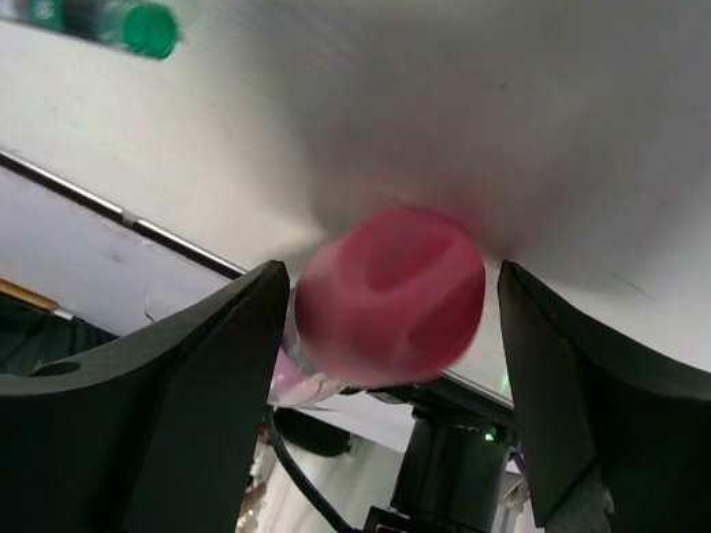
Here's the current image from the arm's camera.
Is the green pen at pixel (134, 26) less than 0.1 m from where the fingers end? Yes
